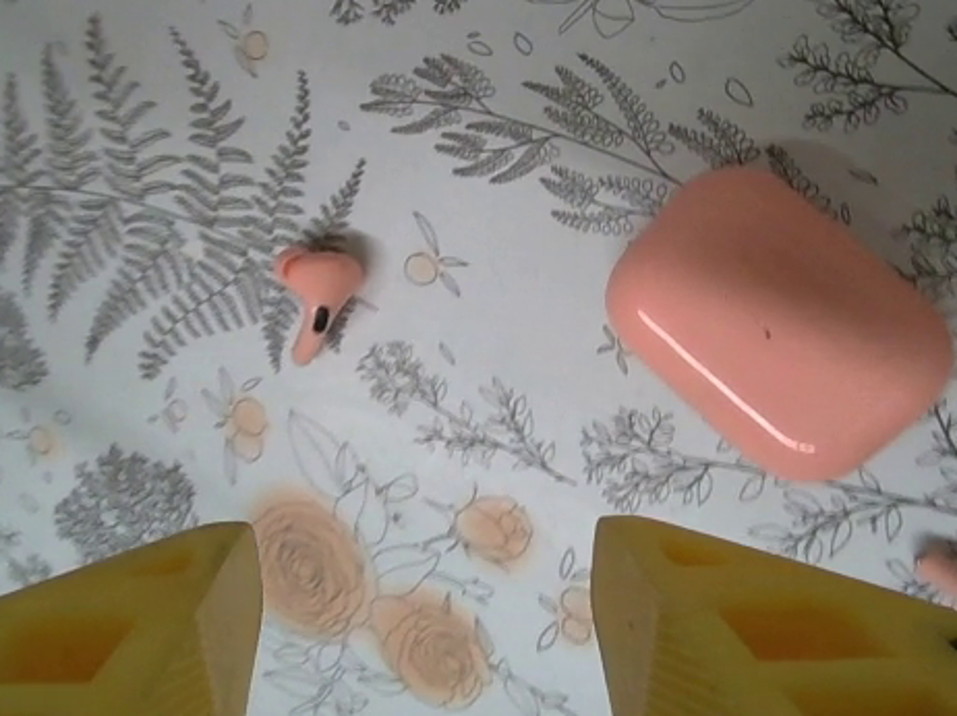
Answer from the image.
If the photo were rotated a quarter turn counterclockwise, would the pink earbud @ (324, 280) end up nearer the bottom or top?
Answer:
bottom
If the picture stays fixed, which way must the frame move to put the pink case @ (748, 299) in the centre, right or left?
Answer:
right
